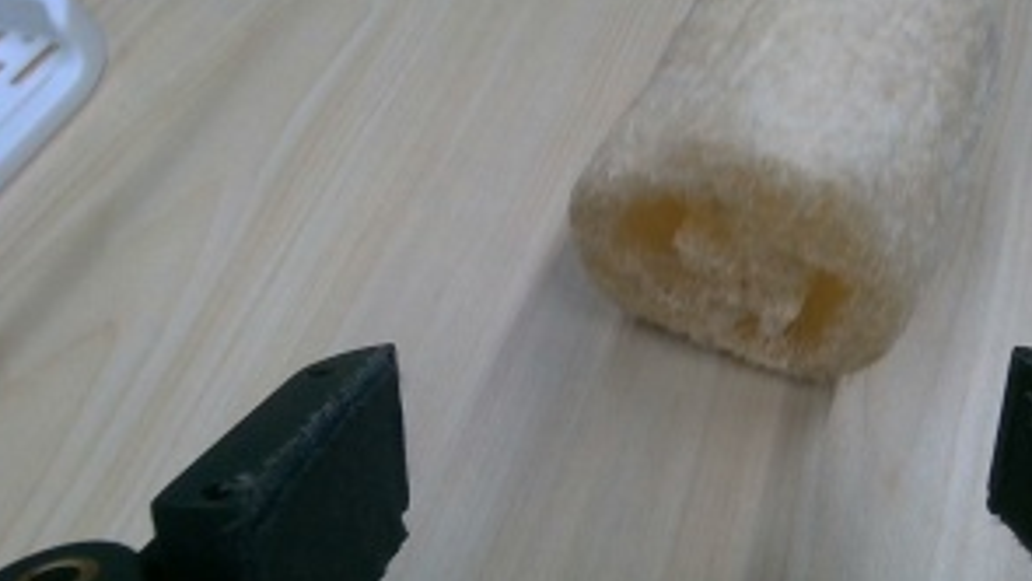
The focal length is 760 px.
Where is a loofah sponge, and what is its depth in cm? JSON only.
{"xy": [771, 201], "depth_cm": 11.1}
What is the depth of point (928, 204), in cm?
12.3
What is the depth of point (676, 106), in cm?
12.0
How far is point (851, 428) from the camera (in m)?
0.156
